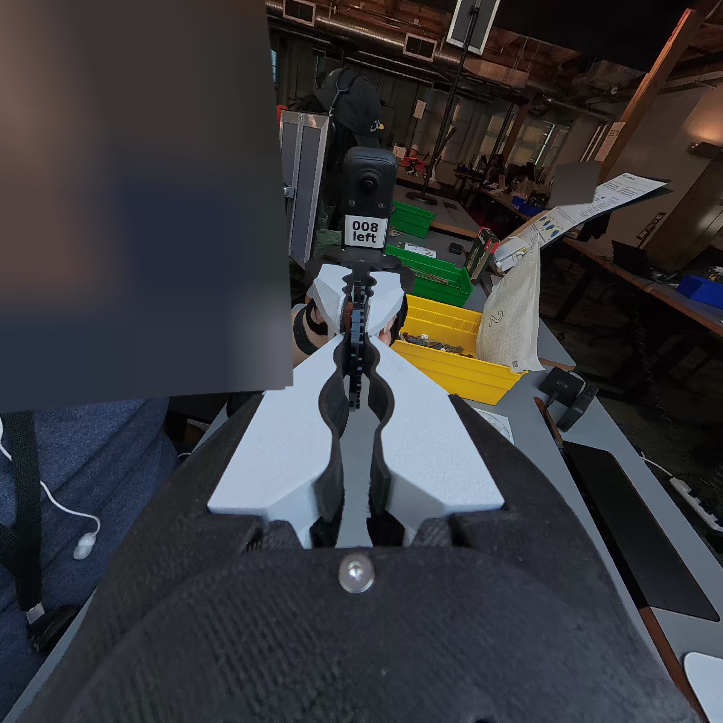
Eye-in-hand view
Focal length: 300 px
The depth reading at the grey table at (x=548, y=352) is 85.1 cm.
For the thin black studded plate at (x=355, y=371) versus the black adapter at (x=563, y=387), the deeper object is the black adapter.
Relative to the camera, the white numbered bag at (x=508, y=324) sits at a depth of 56.9 cm.
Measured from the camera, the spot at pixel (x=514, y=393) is 66.1 cm away.
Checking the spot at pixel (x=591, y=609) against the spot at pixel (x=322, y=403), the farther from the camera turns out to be the spot at pixel (x=322, y=403).
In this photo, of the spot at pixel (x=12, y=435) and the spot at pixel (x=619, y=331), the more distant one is the spot at pixel (x=619, y=331).
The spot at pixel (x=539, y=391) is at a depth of 68.5 cm.
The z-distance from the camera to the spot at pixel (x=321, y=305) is 19.7 cm.
